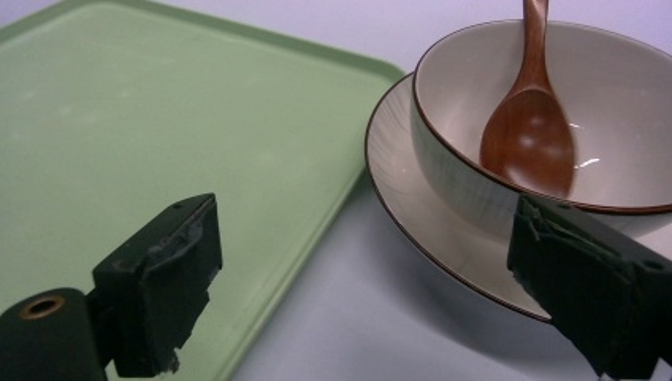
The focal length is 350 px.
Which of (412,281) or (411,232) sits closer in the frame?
(411,232)

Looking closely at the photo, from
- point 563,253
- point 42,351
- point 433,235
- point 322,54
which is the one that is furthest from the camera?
point 322,54

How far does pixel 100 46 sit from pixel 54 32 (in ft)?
0.22

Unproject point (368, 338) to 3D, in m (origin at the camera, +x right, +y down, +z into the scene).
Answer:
(0.015, 0.066, 0.153)

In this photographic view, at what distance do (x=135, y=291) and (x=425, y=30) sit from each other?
323 millimetres

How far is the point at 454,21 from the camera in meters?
0.32

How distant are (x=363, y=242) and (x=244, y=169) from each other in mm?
88

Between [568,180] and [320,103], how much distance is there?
162 millimetres

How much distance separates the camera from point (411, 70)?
27.8 centimetres

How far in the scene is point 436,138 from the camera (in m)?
0.12

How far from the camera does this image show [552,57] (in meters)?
0.17

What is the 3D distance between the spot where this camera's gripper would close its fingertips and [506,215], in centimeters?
5.1

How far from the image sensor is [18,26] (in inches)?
13.08

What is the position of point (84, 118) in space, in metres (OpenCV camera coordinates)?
(-0.184, -0.053, 0.252)

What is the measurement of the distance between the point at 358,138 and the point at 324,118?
3.2cm

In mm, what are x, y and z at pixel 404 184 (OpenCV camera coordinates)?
(39, -3, 191)

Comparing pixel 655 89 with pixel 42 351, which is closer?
pixel 42 351

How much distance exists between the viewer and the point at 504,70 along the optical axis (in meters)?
0.18

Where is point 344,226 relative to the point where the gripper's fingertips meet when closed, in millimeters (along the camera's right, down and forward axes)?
(-4, 13, 77)

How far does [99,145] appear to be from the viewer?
0.23 meters

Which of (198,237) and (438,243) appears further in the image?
(438,243)

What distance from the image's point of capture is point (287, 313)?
0.531 feet

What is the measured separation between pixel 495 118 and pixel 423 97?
0.04 meters

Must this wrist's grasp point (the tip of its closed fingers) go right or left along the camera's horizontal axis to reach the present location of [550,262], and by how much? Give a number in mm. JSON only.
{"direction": "right", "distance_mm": 40}

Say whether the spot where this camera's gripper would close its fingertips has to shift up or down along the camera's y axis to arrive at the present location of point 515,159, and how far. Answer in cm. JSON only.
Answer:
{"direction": "up", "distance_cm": 2.1}

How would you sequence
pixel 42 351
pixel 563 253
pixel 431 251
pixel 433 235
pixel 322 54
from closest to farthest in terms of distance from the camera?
pixel 42 351 < pixel 563 253 < pixel 431 251 < pixel 433 235 < pixel 322 54

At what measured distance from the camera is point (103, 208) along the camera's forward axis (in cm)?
20.1
